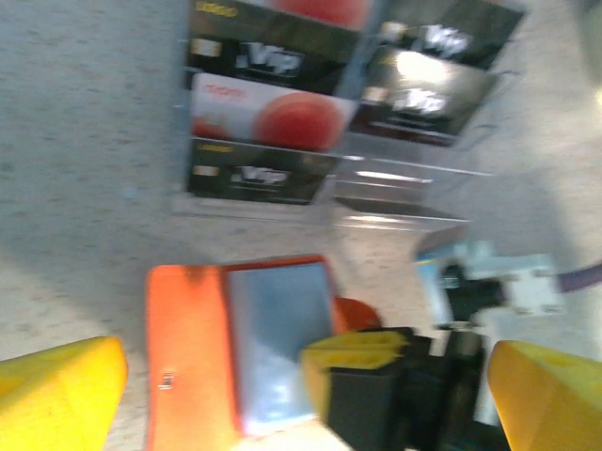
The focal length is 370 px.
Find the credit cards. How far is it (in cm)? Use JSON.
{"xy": [268, 117], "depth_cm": 20.3}
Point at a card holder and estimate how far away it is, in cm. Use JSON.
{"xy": [230, 356], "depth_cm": 22.2}
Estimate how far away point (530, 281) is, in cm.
14.0
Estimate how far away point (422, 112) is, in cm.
22.9
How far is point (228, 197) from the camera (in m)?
0.238
